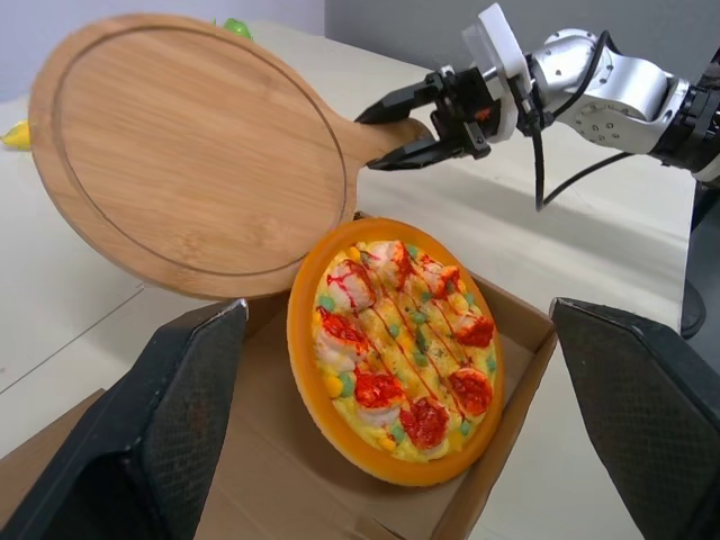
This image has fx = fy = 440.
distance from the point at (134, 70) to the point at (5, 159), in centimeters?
The distance is about 32cm.
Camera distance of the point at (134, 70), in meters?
About 0.25m.
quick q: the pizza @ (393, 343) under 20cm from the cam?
No.
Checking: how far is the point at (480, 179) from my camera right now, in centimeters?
The point at (480, 179) sits about 50cm away.
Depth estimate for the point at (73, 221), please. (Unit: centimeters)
Looks like 20cm.
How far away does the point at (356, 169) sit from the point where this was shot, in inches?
It's about 13in away.
